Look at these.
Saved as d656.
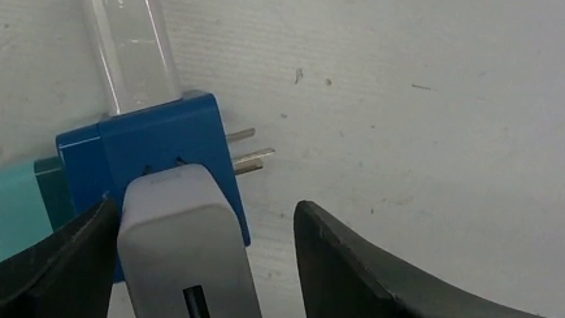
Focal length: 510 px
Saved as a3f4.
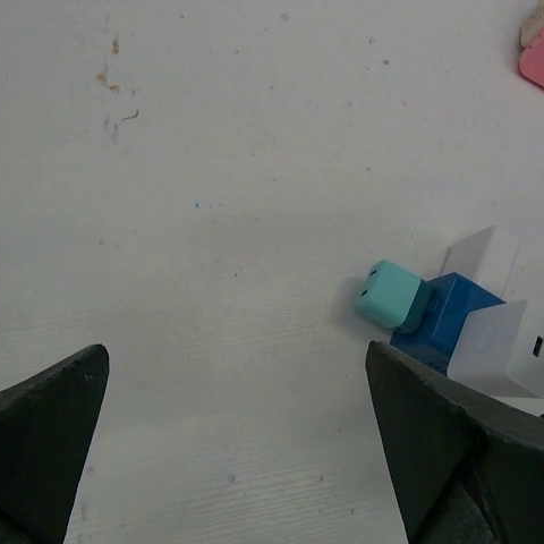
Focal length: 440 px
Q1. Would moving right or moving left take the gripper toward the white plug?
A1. right

